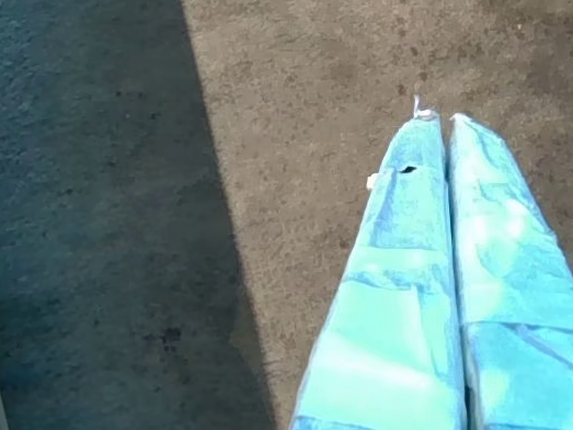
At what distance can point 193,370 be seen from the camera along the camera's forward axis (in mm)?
589

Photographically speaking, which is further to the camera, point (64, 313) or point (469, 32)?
point (64, 313)

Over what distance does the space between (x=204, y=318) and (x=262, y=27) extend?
0.234 meters

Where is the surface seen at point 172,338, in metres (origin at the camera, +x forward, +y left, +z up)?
(0.590, 0.088, -0.097)

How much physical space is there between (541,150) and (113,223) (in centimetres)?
34.3

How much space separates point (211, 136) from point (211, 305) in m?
0.134

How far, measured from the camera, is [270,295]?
1.890ft

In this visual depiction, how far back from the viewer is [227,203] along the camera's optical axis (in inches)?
22.60

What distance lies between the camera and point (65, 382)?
1.986 ft

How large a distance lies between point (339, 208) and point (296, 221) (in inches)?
1.38

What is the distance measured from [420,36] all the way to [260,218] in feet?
0.624

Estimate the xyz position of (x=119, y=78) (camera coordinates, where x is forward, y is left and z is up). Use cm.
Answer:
(57.8, 13.0, 10.9)

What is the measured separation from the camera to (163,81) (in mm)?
573

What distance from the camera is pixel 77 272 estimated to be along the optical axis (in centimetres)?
59.6

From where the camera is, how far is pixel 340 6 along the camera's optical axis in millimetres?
546

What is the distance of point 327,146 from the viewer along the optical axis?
55.9 centimetres

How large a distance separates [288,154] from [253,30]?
0.331 ft

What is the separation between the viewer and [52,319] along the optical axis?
603mm

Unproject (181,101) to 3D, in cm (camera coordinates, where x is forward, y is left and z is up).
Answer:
(57.2, 8.1, 9.0)

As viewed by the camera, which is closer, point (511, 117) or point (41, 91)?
point (511, 117)
